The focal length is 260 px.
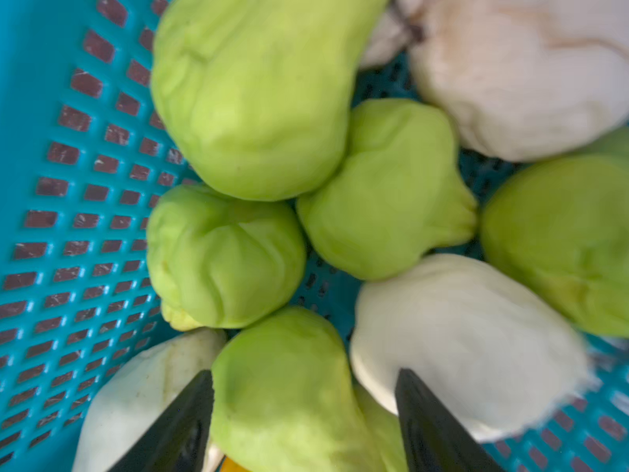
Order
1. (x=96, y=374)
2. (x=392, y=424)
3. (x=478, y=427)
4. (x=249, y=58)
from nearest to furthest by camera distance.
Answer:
(x=249, y=58)
(x=478, y=427)
(x=392, y=424)
(x=96, y=374)

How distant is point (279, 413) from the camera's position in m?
0.097

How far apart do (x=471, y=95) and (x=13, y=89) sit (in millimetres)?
132

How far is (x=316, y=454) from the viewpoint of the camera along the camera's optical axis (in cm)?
9.5

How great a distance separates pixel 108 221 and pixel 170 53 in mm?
68

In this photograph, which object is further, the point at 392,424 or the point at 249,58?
the point at 392,424

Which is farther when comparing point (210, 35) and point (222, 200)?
point (222, 200)

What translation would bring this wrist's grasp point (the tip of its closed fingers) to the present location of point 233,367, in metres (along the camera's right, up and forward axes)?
(-0.029, 0.001, 0.008)

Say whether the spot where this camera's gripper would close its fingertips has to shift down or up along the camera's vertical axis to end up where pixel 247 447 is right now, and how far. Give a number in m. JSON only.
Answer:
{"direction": "down", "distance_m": 0.022}

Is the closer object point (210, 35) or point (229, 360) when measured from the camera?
point (210, 35)

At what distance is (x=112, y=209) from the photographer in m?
0.102

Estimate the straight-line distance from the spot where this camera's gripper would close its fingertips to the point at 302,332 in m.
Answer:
0.021

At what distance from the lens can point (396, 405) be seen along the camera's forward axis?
98 millimetres

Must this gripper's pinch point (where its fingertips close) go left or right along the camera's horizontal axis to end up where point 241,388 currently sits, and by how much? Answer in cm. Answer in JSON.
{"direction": "left", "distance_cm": 2.4}

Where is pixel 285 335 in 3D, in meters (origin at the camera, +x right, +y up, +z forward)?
(-0.012, -0.039, 0.111)

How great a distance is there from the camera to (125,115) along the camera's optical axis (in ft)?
0.294

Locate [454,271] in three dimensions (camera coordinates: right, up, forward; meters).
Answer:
(0.053, -0.013, 0.104)

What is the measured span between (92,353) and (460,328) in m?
0.165

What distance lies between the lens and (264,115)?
7.1 centimetres

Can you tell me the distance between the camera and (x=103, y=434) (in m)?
0.117

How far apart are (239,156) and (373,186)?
4.7 centimetres

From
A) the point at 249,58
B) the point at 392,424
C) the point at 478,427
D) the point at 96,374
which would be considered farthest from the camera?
the point at 96,374

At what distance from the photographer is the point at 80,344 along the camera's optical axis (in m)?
0.119

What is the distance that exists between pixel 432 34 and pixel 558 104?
0.150ft

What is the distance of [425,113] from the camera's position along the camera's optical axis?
0.095m

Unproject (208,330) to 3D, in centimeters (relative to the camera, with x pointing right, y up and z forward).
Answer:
(-5.7, -4.7, 14.1)
